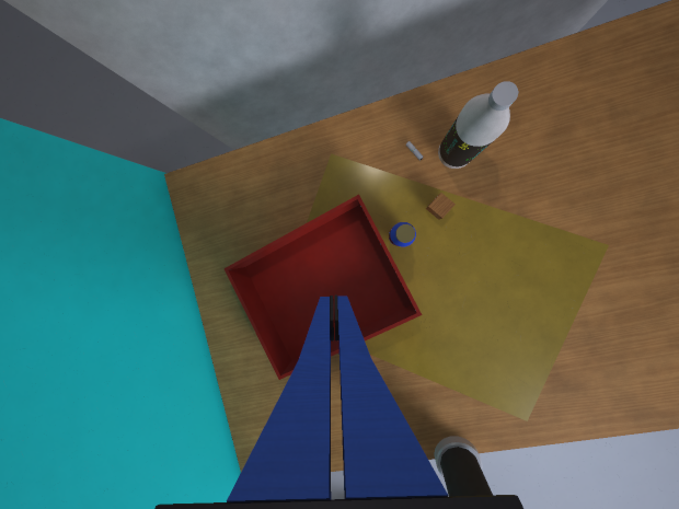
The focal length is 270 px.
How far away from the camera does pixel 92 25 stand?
0.488m

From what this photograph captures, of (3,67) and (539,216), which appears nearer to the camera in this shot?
(539,216)

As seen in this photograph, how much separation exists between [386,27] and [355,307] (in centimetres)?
68.9

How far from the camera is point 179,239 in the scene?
26.01 inches

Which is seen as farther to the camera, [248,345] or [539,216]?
[248,345]

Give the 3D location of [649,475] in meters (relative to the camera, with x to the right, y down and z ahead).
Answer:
(1.424, 1.016, 1.281)

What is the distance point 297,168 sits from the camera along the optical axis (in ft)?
1.991

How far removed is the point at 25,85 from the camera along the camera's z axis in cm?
166.4

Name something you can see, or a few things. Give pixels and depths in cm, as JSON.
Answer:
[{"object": "bin", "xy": [317, 272], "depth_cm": 60.6}, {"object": "bottle", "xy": [402, 234], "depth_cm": 44.4}, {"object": "block", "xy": [440, 206], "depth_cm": 53.3}, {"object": "battery", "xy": [414, 150], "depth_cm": 56.1}]

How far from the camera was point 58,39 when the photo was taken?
1618 millimetres

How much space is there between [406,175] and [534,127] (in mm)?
256

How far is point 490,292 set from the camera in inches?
22.09

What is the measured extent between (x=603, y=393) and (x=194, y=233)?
3.045 ft

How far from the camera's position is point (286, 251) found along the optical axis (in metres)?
0.613

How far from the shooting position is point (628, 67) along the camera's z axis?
0.513 m

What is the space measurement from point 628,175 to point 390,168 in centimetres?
43.9

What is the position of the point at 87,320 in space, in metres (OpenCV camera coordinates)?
(-0.395, 0.102, 0.418)

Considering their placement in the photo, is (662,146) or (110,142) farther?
(110,142)
